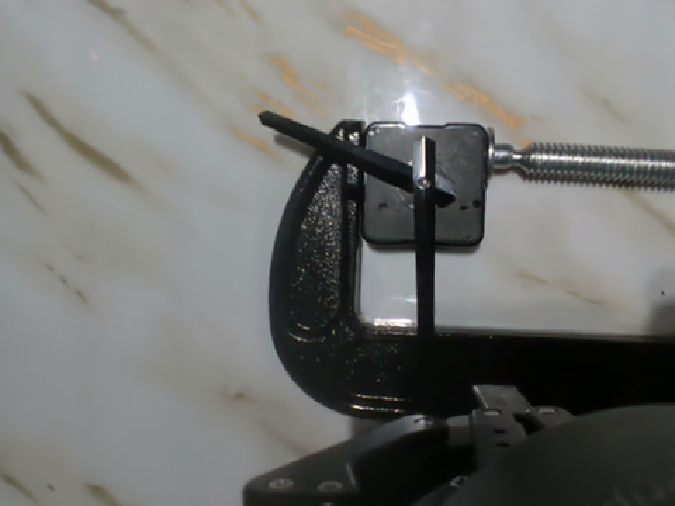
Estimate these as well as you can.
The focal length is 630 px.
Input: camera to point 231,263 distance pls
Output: Approximately 31.8 centimetres
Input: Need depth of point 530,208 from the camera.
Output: Approximately 30.0 centimetres
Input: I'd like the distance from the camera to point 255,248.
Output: Approximately 31.6 centimetres
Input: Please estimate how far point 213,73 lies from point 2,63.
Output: Approximately 10.5 centimetres
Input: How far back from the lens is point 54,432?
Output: Approximately 32.9 centimetres
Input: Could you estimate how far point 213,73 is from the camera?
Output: Approximately 31.7 centimetres
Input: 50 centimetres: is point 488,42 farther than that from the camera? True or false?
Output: False
